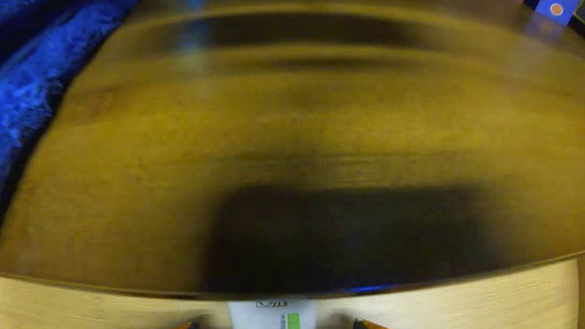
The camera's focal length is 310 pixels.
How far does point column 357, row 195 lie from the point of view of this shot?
2.6 inches

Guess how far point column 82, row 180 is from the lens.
2.7 inches

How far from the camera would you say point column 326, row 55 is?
3.6 inches

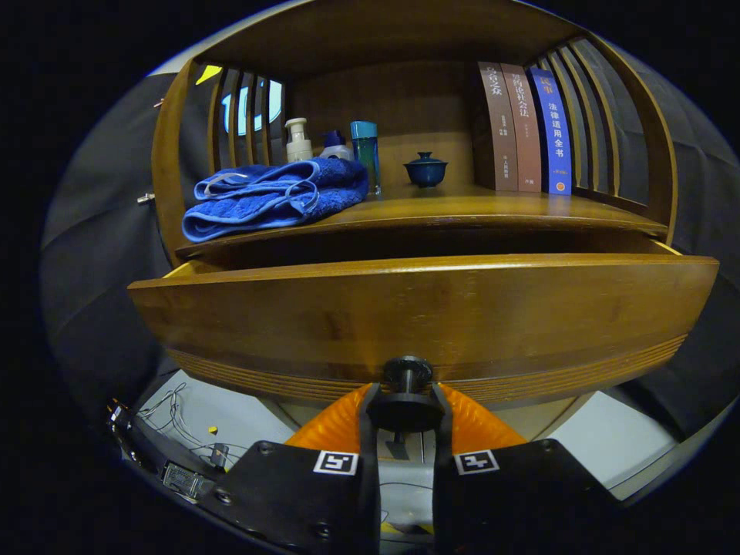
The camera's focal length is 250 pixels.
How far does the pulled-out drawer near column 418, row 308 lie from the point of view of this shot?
4.5 inches

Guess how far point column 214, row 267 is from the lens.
10.4 inches

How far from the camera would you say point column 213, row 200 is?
8.7 inches

